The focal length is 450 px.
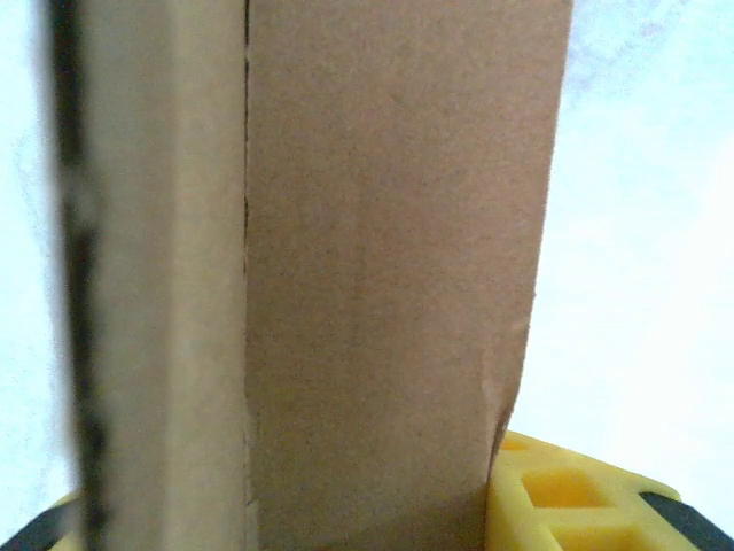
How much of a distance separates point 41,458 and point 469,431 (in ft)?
0.892

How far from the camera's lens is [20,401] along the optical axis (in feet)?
0.805

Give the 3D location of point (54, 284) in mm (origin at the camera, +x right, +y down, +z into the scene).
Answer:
(-167, 4, 243)

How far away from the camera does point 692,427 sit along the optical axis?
7.02 inches

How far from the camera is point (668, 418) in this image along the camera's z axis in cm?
18.0

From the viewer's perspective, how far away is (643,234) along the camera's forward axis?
0.184 meters

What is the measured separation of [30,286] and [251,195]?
256mm

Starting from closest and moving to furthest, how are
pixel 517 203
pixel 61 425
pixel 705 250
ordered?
pixel 517 203 < pixel 705 250 < pixel 61 425

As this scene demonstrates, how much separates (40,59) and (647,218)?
12.56 inches

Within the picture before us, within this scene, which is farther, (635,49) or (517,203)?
(635,49)

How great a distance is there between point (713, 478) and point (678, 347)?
0.172 ft

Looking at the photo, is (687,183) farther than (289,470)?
Yes

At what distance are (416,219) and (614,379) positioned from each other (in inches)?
6.70

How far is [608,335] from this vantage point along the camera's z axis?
0.186 metres

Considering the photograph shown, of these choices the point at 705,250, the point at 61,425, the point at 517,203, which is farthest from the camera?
the point at 61,425

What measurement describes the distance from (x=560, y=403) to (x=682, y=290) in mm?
67

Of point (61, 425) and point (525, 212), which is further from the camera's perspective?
point (61, 425)

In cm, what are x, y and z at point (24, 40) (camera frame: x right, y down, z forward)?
(-18.9, -13.3, 25.1)

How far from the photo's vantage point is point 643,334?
7.21 inches

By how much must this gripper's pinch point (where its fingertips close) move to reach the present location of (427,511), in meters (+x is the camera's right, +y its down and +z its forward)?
(0.009, -0.002, -0.030)

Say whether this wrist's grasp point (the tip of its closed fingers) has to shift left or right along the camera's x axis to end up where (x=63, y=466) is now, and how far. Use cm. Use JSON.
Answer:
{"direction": "left", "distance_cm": 16.0}

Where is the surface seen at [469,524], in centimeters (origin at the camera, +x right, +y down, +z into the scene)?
(1.6, 3.6, 6.5)

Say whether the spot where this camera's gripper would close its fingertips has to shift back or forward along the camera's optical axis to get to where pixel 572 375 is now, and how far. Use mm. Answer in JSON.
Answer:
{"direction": "forward", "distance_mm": 96}

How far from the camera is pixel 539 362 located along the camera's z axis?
7.53 inches

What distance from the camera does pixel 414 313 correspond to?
5.7cm

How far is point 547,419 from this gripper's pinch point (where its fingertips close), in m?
0.127

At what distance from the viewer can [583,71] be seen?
191mm
